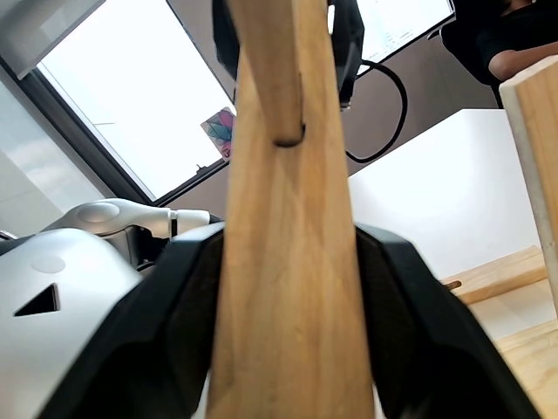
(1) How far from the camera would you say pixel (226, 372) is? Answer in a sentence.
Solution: It's roughly 0.067 m from the lens.
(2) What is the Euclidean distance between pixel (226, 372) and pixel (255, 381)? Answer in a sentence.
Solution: I get 0.008 m.
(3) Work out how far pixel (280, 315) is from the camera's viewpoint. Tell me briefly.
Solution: About 0.071 m.
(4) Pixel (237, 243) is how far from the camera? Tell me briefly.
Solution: Close to 0.080 m.
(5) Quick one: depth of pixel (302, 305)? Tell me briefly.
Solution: Maybe 0.071 m.
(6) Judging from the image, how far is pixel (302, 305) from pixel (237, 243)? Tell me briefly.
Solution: Roughly 0.026 m.
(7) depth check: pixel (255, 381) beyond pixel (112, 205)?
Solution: No
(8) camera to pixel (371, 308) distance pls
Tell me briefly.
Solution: Looks like 0.071 m.
